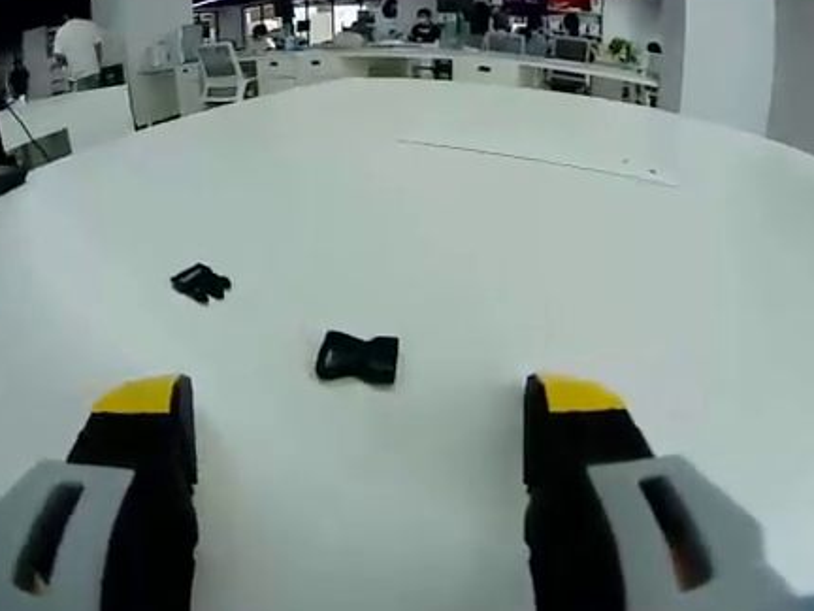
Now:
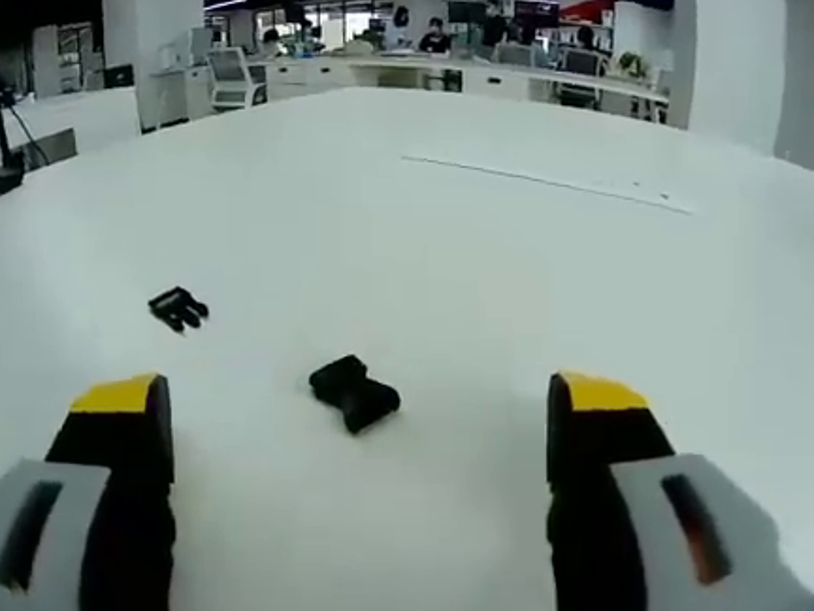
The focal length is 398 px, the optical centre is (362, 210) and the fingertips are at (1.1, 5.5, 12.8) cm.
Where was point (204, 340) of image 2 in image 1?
[225, 312]
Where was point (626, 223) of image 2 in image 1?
[615, 197]
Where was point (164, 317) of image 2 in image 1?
[188, 291]
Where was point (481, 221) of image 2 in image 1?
[477, 197]
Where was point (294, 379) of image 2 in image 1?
[310, 344]
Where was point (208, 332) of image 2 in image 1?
[230, 303]
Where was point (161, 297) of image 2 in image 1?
[183, 273]
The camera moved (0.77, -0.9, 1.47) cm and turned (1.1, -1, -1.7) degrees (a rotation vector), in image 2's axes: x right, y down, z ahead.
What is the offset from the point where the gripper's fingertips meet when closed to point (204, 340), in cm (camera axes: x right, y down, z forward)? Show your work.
Same point in image 1: (225, 312)
Lens distortion: too large to triangulate
Estimated depth ≈ 15.9 cm
Right of the camera ≈ -7.0 cm
Down from the camera ≈ 5.7 cm
From the fingertips = (right, down, depth) - fingertips = (-7.0, 5.7, 15.9) - (1.1, 5.5, 12.8) = (-8.1, 0.2, 3.1) cm
Is that point where the fingertips would close? no
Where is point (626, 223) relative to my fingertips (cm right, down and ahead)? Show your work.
Same point in image 1: (615, 197)
Lens distortion: too large to triangulate
Estimated depth ≈ 26.0 cm
Right of the camera ≈ 20.5 cm
Down from the camera ≈ 1.0 cm
From the fingertips = (right, down, depth) - fingertips = (20.5, 1.0, 26.0) - (1.1, 5.5, 12.8) = (19.4, -4.5, 13.2) cm
Is that point where the fingertips would close? no
